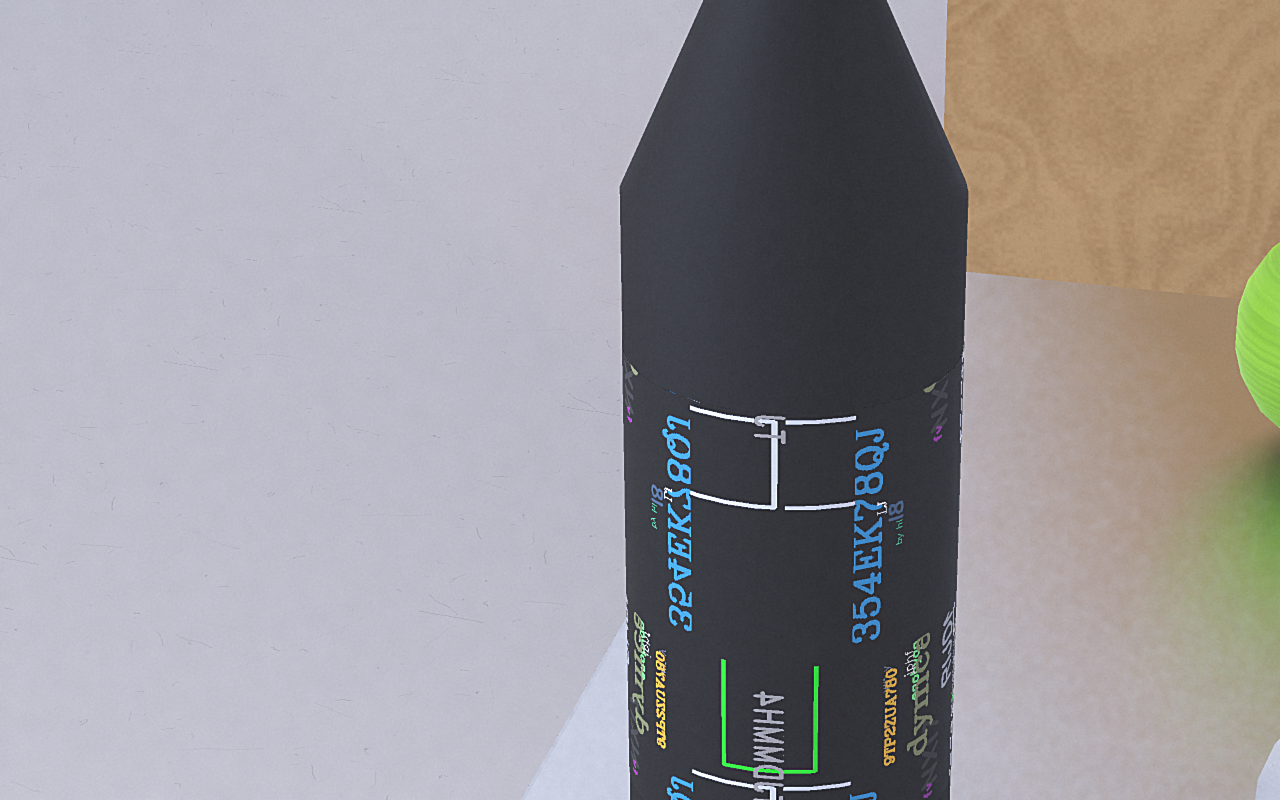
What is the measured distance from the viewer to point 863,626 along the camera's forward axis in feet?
2.444

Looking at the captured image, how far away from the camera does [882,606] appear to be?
745 mm

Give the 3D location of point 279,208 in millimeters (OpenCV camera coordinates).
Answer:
(-360, -191, 3385)

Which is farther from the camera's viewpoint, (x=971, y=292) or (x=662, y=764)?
(x=971, y=292)

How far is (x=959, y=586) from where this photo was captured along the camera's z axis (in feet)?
3.145

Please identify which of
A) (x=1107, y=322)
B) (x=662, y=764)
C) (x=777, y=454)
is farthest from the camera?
(x=1107, y=322)

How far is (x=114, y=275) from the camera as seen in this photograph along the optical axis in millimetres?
3240

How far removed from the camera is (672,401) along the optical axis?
73.0 cm

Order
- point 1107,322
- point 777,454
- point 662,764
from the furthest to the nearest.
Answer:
1. point 1107,322
2. point 662,764
3. point 777,454

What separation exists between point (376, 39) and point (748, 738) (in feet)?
10.263

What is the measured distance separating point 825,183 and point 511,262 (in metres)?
2.559

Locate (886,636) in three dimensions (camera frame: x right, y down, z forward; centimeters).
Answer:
(5.5, 5.2, 74.9)

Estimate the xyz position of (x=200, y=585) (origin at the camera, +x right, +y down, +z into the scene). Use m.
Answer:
(-0.349, 0.147, 2.686)

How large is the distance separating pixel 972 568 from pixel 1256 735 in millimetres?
114

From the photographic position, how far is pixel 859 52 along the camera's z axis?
70.5 cm

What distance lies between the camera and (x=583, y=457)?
2.879 meters

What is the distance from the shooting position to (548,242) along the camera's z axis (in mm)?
3298

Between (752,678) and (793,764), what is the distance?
2.4 cm

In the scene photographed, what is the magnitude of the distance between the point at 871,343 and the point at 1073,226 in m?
0.715

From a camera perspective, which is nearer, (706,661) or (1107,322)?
(706,661)

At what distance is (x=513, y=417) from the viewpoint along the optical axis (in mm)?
2950

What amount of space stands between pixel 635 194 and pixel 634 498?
0.238 ft

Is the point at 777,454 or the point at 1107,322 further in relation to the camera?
the point at 1107,322
